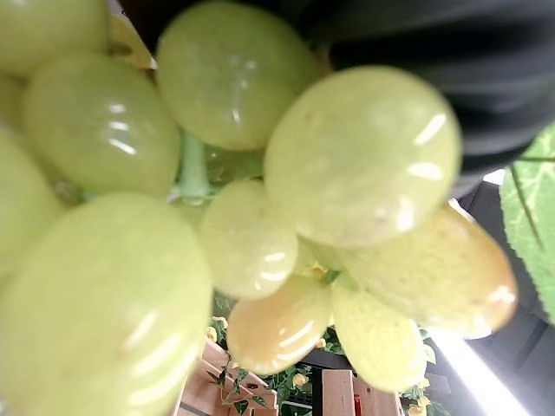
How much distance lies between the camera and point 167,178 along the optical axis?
2.79 inches

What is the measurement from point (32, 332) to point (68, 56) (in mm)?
60

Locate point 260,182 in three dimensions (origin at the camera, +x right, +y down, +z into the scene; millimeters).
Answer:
(-6, -11, 74)

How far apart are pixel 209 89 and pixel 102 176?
0.105ft

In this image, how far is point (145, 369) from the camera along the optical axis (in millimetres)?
69

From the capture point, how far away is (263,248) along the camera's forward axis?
0.228 ft

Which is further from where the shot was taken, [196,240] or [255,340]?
[255,340]

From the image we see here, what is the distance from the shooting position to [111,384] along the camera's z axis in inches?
2.56

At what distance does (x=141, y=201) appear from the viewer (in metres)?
0.064

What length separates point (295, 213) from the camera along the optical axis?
0.066 m

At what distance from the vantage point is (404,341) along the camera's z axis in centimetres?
9.7

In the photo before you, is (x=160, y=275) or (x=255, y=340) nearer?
(x=160, y=275)

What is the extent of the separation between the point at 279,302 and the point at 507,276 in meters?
0.067

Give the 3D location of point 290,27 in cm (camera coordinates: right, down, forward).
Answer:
(0.2, -4.6, 6.4)

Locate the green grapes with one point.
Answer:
(233,217)

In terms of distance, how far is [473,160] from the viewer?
0.070 m

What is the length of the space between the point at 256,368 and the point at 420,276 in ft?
0.217
